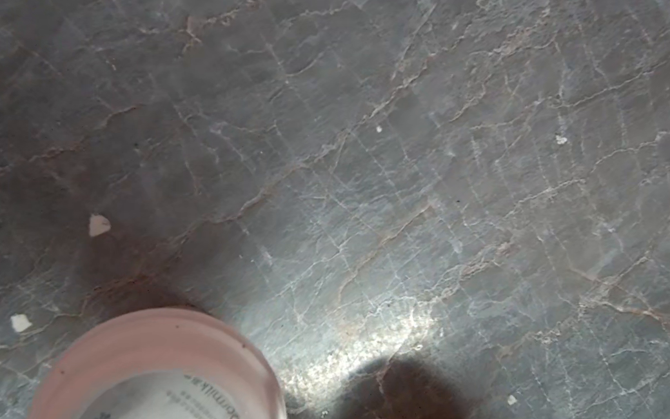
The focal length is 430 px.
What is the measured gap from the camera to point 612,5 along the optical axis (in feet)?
0.778

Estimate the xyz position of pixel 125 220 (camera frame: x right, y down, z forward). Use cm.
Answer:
(-8.7, 0.4, 17.2)

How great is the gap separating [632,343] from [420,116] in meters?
0.171

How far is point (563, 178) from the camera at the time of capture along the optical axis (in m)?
0.233

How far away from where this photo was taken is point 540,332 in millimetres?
233

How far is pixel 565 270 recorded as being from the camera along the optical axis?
0.774ft

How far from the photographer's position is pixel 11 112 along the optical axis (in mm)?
159

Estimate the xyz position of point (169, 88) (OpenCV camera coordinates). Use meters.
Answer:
(-0.068, -0.045, 0.176)

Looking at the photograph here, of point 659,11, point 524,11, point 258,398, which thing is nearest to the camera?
point 258,398

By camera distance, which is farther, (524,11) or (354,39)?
(524,11)

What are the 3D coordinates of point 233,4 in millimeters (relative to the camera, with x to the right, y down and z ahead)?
(-42, -77, 183)

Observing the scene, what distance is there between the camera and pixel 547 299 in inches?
9.20

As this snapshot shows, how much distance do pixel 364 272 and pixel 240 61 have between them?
0.334 feet

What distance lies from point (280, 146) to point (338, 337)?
3.37 inches

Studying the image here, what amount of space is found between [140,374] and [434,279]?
14.8 centimetres

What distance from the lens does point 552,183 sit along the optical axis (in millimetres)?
232

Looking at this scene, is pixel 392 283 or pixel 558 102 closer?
pixel 392 283

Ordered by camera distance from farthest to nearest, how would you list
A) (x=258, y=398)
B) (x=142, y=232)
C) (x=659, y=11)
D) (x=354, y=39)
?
(x=659, y=11)
(x=354, y=39)
(x=142, y=232)
(x=258, y=398)

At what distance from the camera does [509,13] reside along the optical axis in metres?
0.221

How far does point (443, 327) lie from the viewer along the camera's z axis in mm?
216

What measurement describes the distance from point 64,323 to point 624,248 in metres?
0.276

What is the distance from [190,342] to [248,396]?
2.1 centimetres
